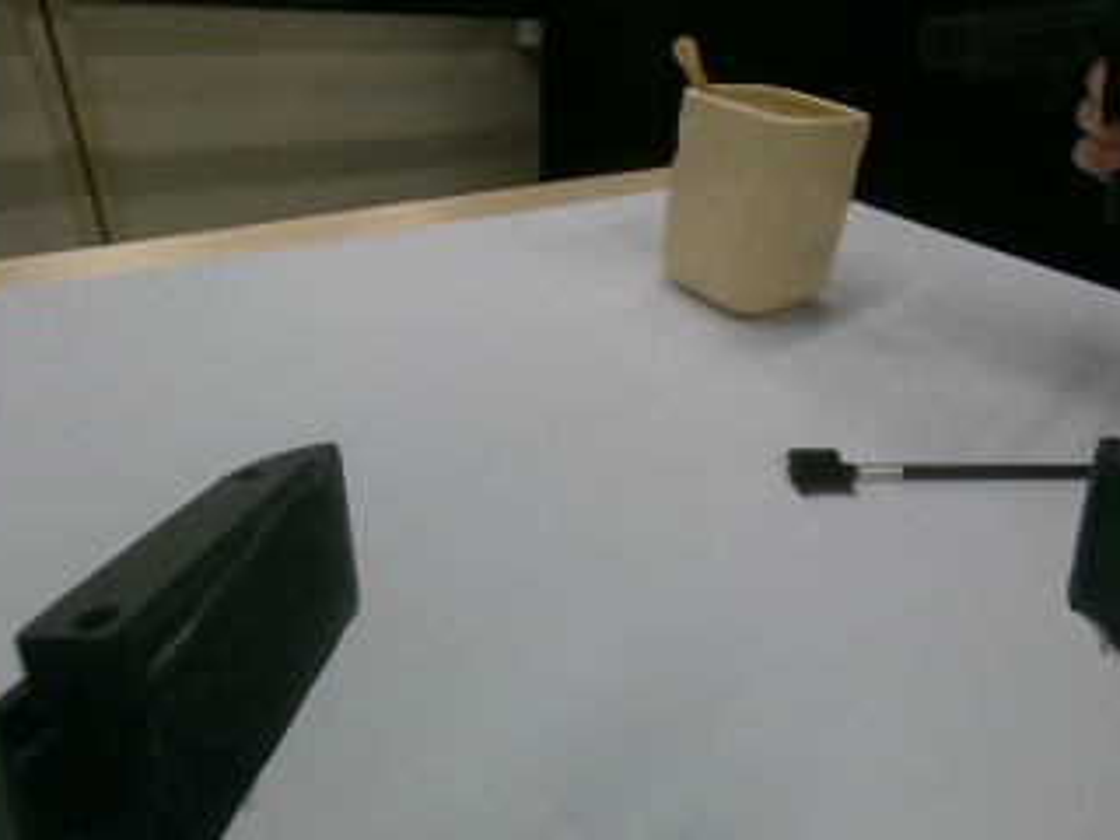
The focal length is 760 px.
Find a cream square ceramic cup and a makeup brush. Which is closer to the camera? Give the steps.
Cream square ceramic cup: pixel (768, 155), depth ≈ 37.6 cm
Makeup brush: pixel (824, 474), depth ≈ 30.5 cm
Depths: 30.5 < 37.6
Closer: makeup brush
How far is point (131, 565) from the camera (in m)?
0.064
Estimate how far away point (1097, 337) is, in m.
0.473
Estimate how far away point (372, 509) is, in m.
0.259
